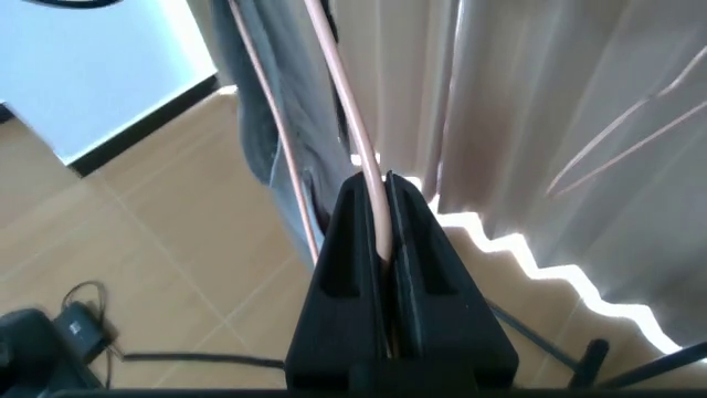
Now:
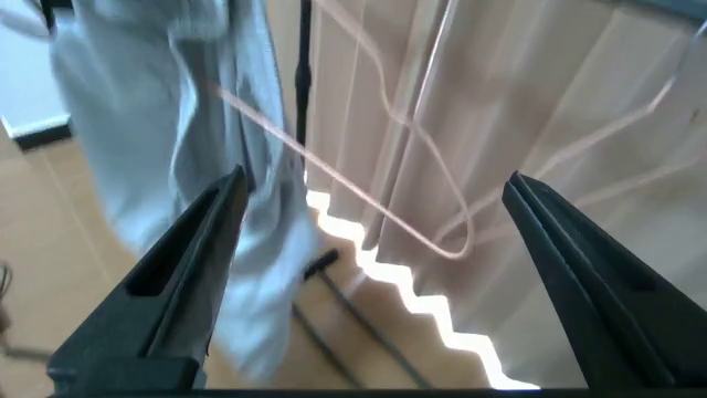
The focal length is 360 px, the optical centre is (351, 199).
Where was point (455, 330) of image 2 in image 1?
[540, 266]
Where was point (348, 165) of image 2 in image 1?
[391, 116]
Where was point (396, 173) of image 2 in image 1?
[445, 112]
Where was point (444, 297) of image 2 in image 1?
[520, 235]
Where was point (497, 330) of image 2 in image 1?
[586, 252]
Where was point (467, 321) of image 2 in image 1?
[551, 253]
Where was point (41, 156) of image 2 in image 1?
[98, 176]
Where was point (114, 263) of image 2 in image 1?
[188, 262]
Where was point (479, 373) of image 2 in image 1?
[573, 299]
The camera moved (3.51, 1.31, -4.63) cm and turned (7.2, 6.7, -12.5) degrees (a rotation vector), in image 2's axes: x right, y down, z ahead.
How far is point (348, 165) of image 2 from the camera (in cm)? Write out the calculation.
Match in image 1: (391, 116)
Lens distortion: small
With the camera's turn undone = (391, 116) rotated by (-7.2, -6.7, 12.5) degrees = (360, 168)
Disparity in x = 360 - 348 = 12 px
Pixels from centre = 360 - 351 = 9 px
Depth = (focal length * move right - pixels from centre * move ahead) / disparity = (360 * 3.51 - 9 * (-4.63)) / 12 = (1263.6 - (-41.67)) / 12 = 1305.27 / 12 = 108.8 cm
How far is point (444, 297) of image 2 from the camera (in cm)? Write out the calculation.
Match in image 1: (520, 235)
Lens distortion: small
With the camera's turn undone = (520, 235) rotated by (-7.2, -6.7, 12.5) degrees = (459, 309)
Disparity in x = 459 - 444 = 15 px
Pixels from centre = 459 - 351 = 108 px
Depth = (focal length * move right - pixels from centre * move ahead) / disparity = (360 * 3.51 - 108 * (-4.63)) / 15 = (1263.6 - (-500.04)) / 15 = 1763.64 / 15 = 117.6 cm
